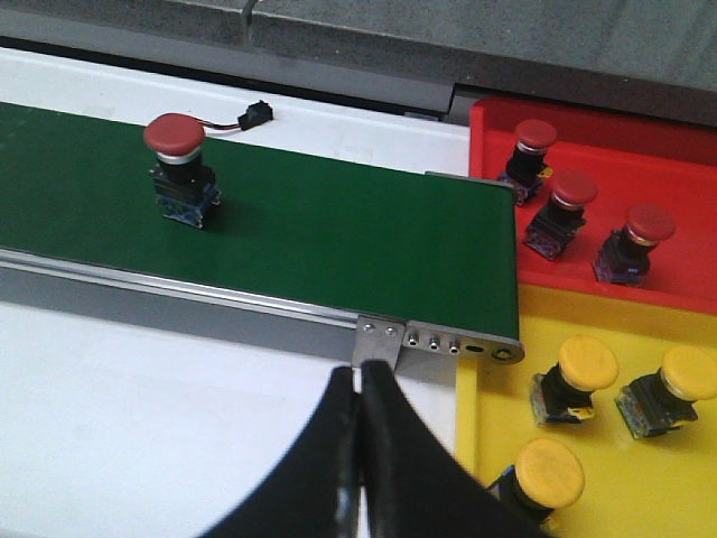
1. If the red button at pixel (175,135) is pushed straight away from the yellow button at pixel (549,471), which way does the red button at pixel (175,135) slide in the image, right or left?
Left.
2. Is the yellow button at pixel (549,471) inside a full-height crop that spans from the image's right edge to the gripper?
Yes.
3. If the image were cropped to keep only x >= width / 2, would the part of the yellow tray at pixel (651,487) be cut out?
No.
4. Imagine wiping the image blank with a sideways stroke beginning at the left border. Does the yellow tray at pixel (651,487) vanish ahead of the centre point?
No.
